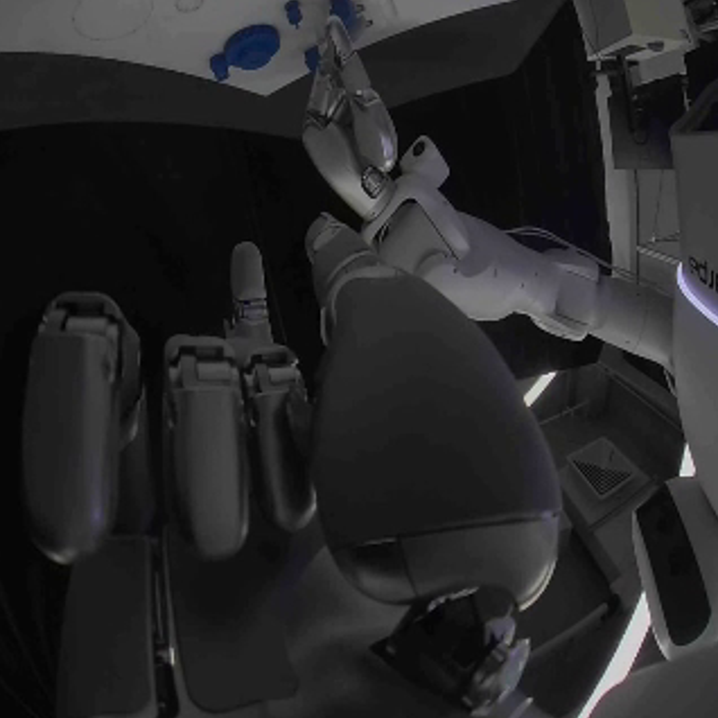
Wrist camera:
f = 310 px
In camera coordinates, the spot at [572, 378] has a depth of 274.1cm.
In camera coordinates, the spot at [138, 14] has a depth of 12.7cm.
In camera coordinates, the spot at [506, 120] has a depth of 107.2cm.
In camera coordinates, the spot at [488, 152] has a depth of 112.2cm.
